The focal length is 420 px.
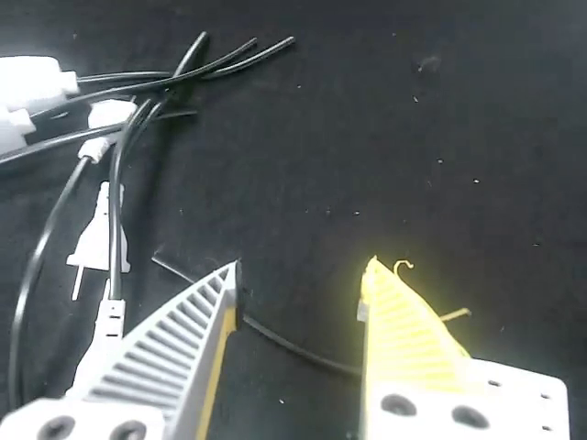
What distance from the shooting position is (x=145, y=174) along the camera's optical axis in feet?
0.714

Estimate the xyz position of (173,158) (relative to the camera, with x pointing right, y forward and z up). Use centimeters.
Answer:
(-5.9, 22.5, 3.0)

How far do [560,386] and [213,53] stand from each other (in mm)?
251

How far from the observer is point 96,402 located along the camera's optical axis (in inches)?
2.91

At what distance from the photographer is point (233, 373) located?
179mm

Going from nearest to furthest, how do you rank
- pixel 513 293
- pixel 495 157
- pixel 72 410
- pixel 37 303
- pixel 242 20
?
pixel 72 410 → pixel 37 303 → pixel 513 293 → pixel 495 157 → pixel 242 20

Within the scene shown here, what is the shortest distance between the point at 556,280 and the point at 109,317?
21.7 centimetres

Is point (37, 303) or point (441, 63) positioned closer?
point (37, 303)

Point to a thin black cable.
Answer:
(293,347)

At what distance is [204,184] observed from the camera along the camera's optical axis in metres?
0.220

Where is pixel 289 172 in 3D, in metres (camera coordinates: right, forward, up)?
(0.004, 0.229, 0.022)

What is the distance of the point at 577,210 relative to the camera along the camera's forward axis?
238 millimetres

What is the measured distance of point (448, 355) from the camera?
87mm

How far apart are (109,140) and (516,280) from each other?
217mm

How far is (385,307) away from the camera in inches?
3.99

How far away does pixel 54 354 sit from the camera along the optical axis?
0.569 ft

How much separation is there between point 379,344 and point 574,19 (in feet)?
1.190
